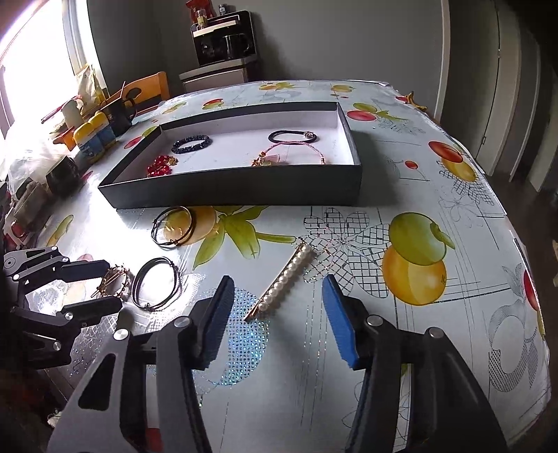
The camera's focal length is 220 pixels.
Input: Of the spot at <309, 109> and the spot at <434, 179>, which is a longer way from the camera? Reply in plain English.
Output: The spot at <309, 109> is farther.
Input: So how far away from us is the spot at <124, 263> in this picture? Reply in plain English.
Output: Close to 16.7 cm.
Input: Depth comparison between the spot at <292, 212> and the spot at <294, 128>: which is farther? Reply in plain English.
Output: The spot at <294, 128>.
